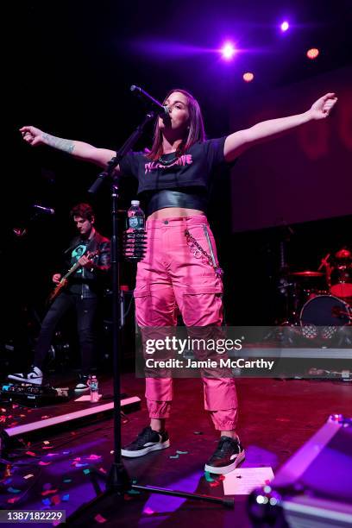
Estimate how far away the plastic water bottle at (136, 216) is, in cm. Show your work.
Opposite edges: (136, 200), (135, 229)
True span parallel to the image plane ≈ 15.9 cm
Apparent span = sqrt((136 - 135)^2 + (229 - 200)^2) = 29 px
Focal length ≈ 410 px
Depth = focal length * true span / apparent span = 410 * 15.9 / 29 = 224.8 cm
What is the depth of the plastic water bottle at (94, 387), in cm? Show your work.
Opposite edges: (92, 375), (96, 402)
True span parallel to the image plane ≈ 24.4 cm
Apparent span = sqrt((96 - 92)^2 + (402 - 375)^2) = 27 px
Depth = focal length * true span / apparent span = 410 * 24.4 / 27 = 370.5 cm
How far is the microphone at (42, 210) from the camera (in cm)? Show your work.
Opposite edges: (32, 207), (55, 212)
True span parallel to the image plane ≈ 21.4 cm
Apparent span = sqrt((55 - 32)^2 + (212 - 207)^2) = 24 px
Depth = focal length * true span / apparent span = 410 * 21.4 / 24 = 365.6 cm
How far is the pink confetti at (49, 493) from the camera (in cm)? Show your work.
Opposite edges: (41, 494), (57, 491)
True span parallel to the image plane ≈ 8.1 cm
Apparent span = sqrt((57 - 41)^2 + (494 - 491)^2) = 16 px
Depth = focal length * true span / apparent span = 410 * 8.1 / 16 = 207.6 cm
